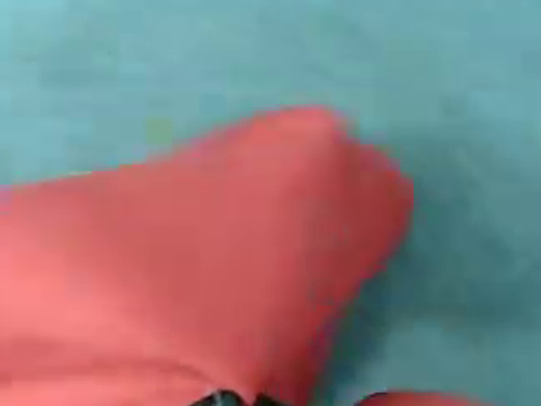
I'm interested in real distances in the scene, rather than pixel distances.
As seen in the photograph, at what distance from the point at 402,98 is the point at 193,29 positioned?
3.17 inches

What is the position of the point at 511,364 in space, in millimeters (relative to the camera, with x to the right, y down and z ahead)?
(88, 59, 271)

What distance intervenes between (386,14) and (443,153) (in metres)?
0.05

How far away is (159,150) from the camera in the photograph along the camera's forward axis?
28.6cm

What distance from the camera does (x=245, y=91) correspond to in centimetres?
28.4

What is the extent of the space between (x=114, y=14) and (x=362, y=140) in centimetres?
10.3

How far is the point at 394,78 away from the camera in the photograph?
0.28 meters

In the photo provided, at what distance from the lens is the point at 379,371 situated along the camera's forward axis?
0.28 metres

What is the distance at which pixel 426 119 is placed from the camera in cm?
27.7

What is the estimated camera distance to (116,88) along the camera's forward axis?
0.949ft

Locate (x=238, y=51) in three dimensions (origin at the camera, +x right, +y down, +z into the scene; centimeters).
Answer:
(-1.2, -5.5, 28.5)

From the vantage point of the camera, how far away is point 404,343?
10.85 inches

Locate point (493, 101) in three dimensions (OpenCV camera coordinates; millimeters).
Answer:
(80, -36, 276)

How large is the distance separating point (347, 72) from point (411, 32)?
0.03m

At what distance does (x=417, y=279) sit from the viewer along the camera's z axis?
27.6 centimetres

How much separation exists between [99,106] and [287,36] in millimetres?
74

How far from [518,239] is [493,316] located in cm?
2.9

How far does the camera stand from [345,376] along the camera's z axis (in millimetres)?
277
